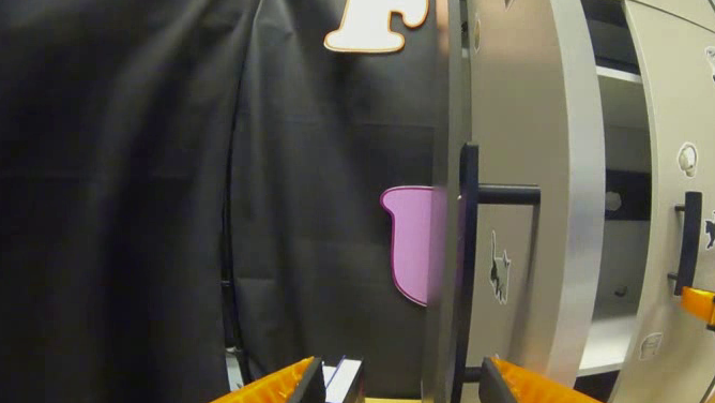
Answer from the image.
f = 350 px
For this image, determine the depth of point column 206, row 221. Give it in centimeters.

58.1 cm.

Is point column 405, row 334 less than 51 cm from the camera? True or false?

False.

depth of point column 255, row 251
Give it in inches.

25.8 in.

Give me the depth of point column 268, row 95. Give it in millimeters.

658 mm.

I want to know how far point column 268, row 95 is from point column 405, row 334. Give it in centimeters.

64.4 cm.

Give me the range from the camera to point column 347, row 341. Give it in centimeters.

69.9 cm.

